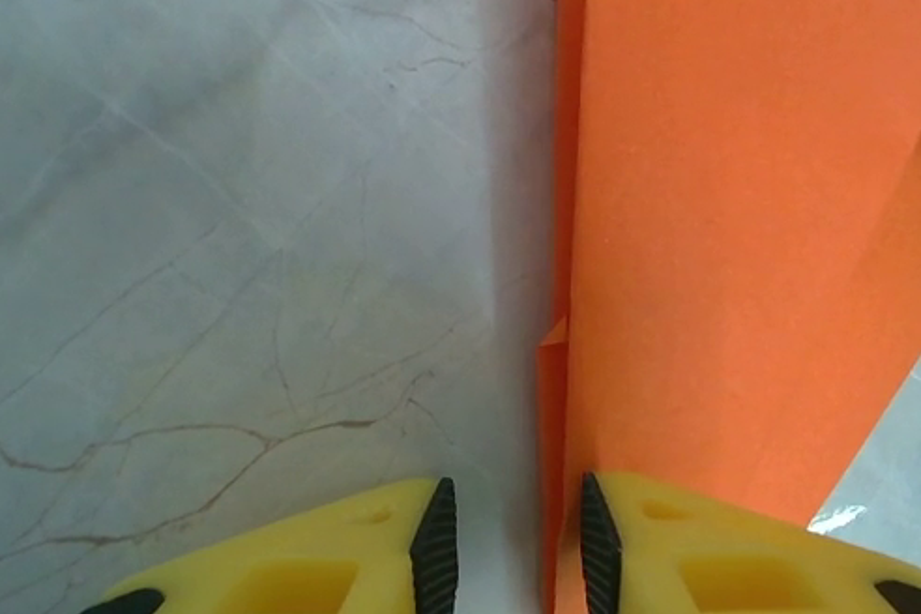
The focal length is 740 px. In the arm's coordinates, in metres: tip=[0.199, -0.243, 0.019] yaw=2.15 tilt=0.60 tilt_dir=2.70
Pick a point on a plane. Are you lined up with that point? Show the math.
Plane: at (764, 154)
Where the gripper would land if it went straight down: (497, 492)
Gap right in the picture: about 0.030 m
Gap up in the picture: about 0.044 m
Picture right, in the arm's axes = (cos(yaw), sin(yaw)) = (cos(2.15), sin(2.15)) = (-0.547, 0.837)
Picture up, in the arm's axes = (-sin(yaw), cos(yaw)) = (-0.837, -0.547)
Move = gap right * picture right + gap up * picture up = 0.030 * (-0.547, 0.837) + 0.044 * (-0.837, -0.547) = (-0.053, 0.001) m
New position = tip + move = (0.199, -0.243) + (-0.053, 0.001) = (0.146, -0.242) m
Distance to move = sqrt((-0.053)^2 + 0.001^2) = 0.053 m
Lined up (within 0.02 m)? 0.053 >= 0.02, so no
